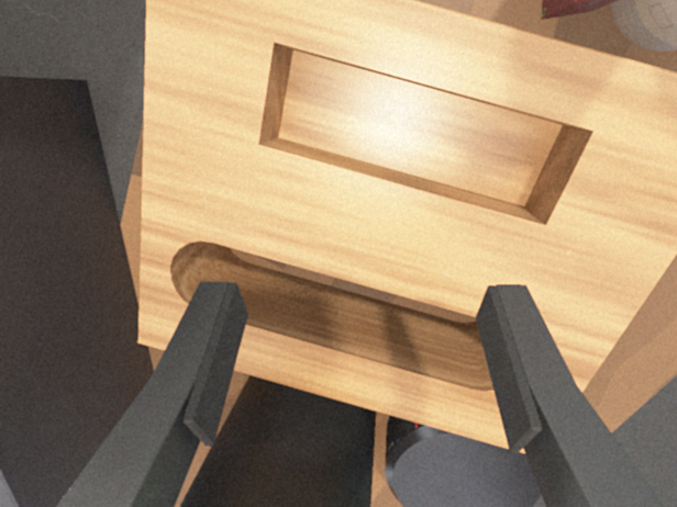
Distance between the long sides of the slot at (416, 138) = 32 mm
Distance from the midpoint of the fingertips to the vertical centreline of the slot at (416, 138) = 39 mm
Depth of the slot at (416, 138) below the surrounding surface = 23 mm
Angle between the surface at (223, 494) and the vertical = 0°
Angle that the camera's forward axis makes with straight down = 25°
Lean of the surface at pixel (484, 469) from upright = 90°
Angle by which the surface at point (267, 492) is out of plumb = 0°
